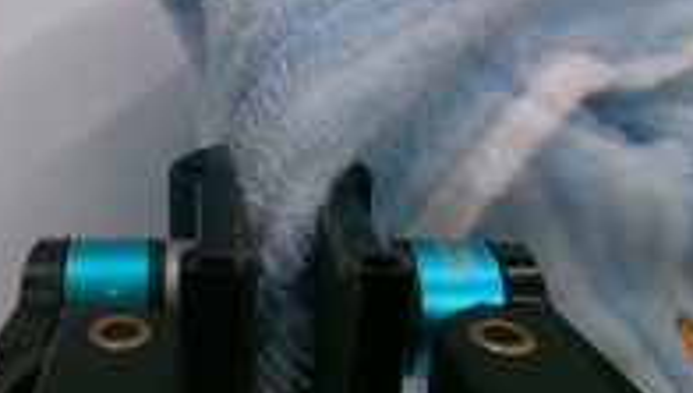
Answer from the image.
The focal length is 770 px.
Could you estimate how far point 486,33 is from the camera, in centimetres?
roughly 11.9 cm
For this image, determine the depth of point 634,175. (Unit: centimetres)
roughly 12.8 cm
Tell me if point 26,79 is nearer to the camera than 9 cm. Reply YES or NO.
NO
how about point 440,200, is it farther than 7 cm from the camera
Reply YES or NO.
YES
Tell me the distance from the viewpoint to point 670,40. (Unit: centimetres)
roughly 15.3 cm
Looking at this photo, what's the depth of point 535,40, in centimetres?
roughly 13.1 cm
